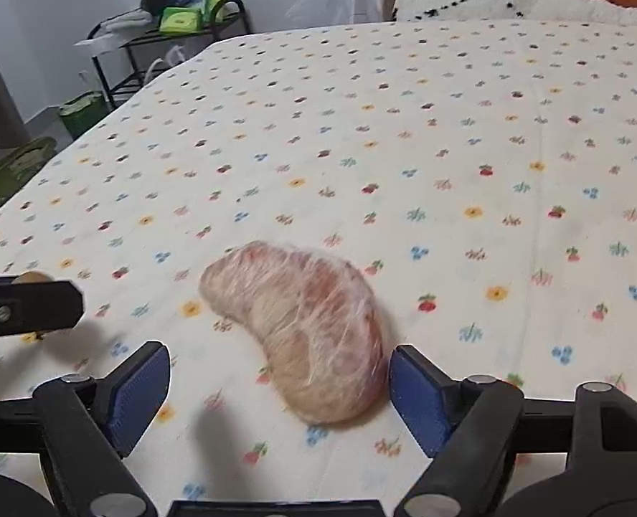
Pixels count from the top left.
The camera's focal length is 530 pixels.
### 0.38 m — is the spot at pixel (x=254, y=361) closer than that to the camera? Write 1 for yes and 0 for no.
1

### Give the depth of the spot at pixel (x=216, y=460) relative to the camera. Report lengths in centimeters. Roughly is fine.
Around 16 cm.

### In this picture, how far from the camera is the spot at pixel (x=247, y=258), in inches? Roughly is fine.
The depth is 8 in.

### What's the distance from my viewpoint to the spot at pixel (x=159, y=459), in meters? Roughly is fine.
Estimated at 0.16 m.

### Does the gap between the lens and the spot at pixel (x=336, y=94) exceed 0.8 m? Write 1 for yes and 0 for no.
0

